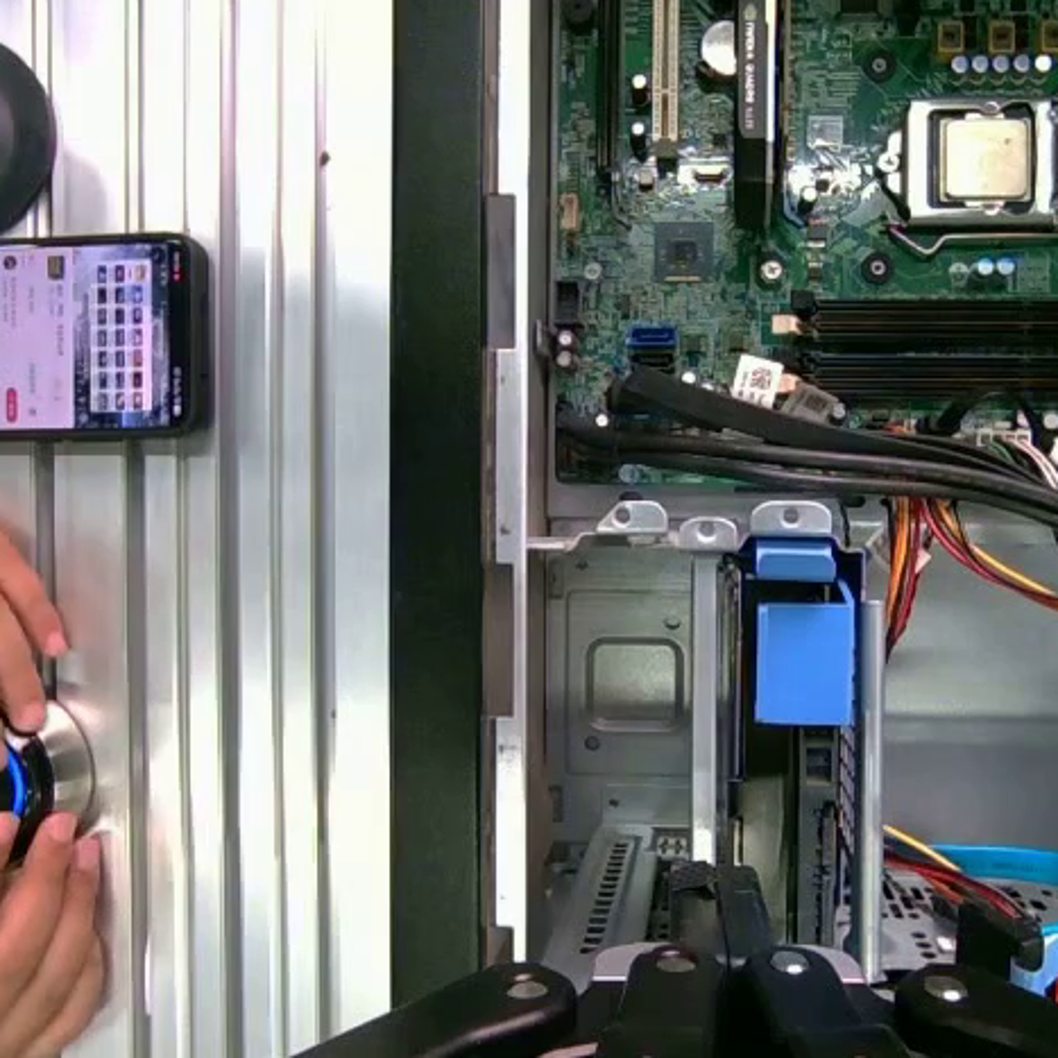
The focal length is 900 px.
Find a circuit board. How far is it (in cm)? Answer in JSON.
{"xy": [855, 66], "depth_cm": 33.0}
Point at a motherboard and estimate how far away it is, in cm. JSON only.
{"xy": [855, 209], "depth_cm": 33.1}
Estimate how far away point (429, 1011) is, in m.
0.097
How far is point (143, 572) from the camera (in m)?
0.367
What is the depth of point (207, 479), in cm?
36.5
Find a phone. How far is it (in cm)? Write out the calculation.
Position in the image: (69, 338)
Edge pixels: (73, 239), (73, 438)
Size in pixels = 438 − 239 = 199 px
True size ≈ 8.0 cm
Depth = focal length × true size / size in pixels = 900 × 8.0 / 199 = 36.2 cm
